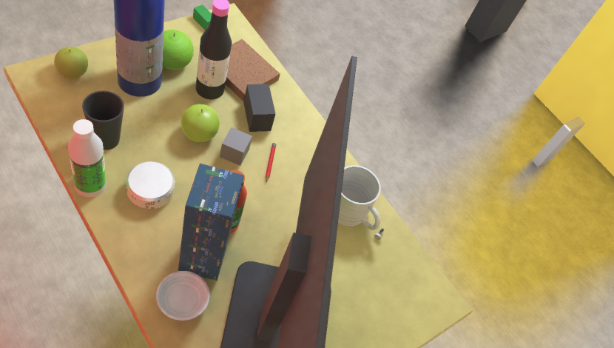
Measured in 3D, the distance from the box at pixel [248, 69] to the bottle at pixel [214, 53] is 0.16 m.
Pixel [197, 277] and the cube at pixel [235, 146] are 0.27 m apart.
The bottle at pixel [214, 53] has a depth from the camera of 1.18 m.
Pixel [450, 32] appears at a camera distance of 2.72 m.
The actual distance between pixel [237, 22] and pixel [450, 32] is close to 1.53 m.
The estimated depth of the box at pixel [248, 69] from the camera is 1.33 m.
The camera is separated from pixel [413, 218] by 2.13 m.
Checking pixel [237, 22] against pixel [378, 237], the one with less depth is pixel [378, 237].
